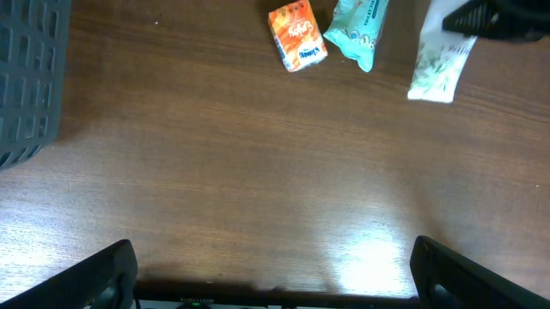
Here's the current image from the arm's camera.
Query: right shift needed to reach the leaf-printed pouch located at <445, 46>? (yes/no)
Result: yes
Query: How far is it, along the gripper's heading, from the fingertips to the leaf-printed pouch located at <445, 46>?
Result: about 292 millimeters
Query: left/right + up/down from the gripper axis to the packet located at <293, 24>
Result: right 22 millimeters, then up 66 millimeters
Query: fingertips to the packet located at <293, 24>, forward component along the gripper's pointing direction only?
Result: about 305 millimeters
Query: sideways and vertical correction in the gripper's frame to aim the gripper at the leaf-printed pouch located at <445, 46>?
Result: right 208 millimeters, then up 42 millimeters
